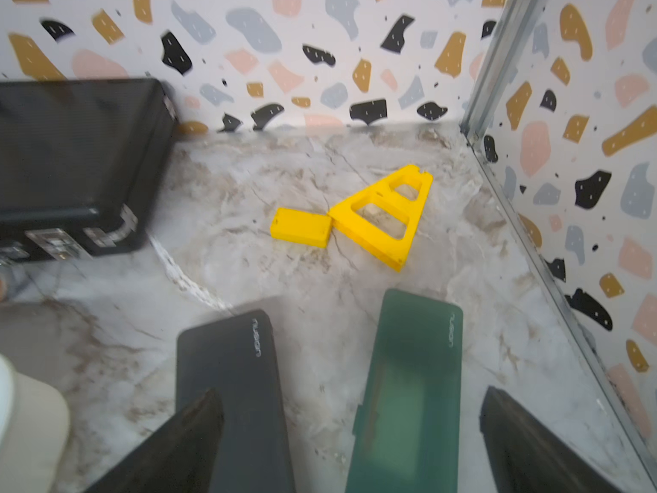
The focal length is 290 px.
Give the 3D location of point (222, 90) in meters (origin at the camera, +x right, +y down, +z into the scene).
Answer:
(-0.138, -0.193, 0.391)

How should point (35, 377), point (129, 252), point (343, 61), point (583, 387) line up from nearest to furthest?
point (583, 387) → point (35, 377) → point (129, 252) → point (343, 61)

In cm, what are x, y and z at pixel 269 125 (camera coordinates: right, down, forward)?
(-8.5, -16.6, 43.1)

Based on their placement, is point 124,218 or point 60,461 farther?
point 124,218

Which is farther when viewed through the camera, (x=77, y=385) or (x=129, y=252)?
(x=129, y=252)

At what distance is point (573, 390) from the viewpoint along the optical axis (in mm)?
223

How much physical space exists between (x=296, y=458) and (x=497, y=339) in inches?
7.53

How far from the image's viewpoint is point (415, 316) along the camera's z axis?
237 mm

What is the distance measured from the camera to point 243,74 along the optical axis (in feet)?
1.241

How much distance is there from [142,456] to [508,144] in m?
0.472

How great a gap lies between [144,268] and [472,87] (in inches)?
18.60

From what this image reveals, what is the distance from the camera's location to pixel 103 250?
11.09 inches

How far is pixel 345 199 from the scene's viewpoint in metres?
0.336

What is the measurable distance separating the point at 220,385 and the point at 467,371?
19.8cm

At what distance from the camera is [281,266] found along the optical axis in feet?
0.960

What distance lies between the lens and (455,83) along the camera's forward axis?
40.1 cm

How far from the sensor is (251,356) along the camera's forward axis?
22.7 centimetres

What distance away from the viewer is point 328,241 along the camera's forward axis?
0.999ft

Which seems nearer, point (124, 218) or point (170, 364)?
point (170, 364)

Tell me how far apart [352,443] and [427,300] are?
11.9 centimetres

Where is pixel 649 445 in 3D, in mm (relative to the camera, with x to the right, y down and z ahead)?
(291, 168, 237)

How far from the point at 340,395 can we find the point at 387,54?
1.242 ft

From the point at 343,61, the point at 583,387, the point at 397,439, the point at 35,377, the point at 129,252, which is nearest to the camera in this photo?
the point at 397,439
